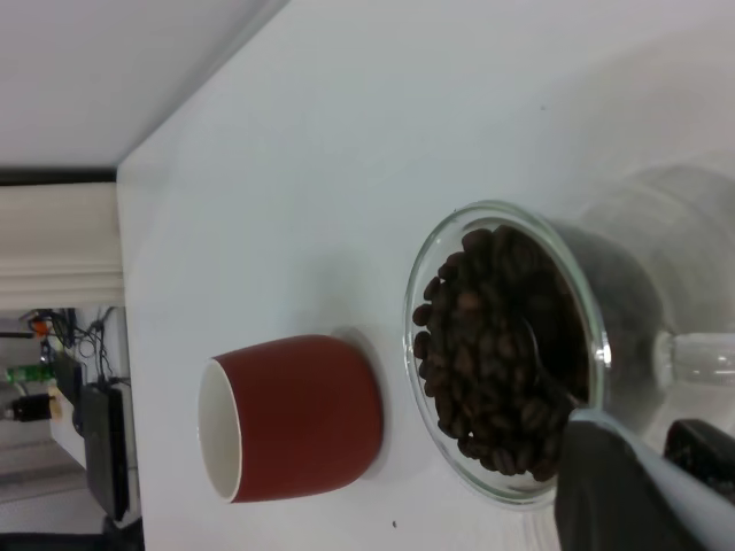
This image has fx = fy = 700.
The red cup located at (292, 413): how wide? -> ~4.4 inches.
